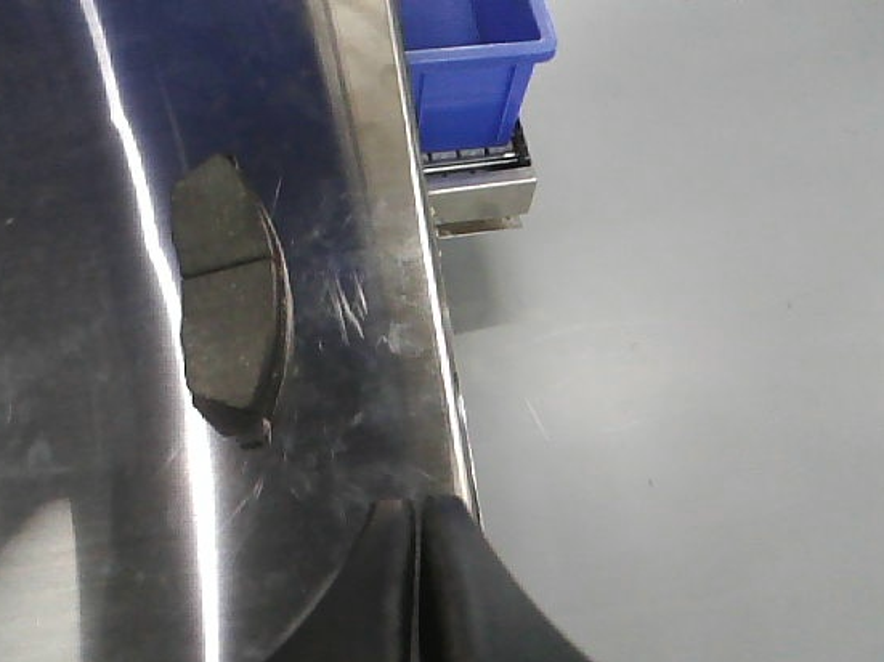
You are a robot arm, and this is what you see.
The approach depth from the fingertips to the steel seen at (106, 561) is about 0.12 meters.
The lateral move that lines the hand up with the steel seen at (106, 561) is 0.10 meters left.
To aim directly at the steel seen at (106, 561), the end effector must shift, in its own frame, down.
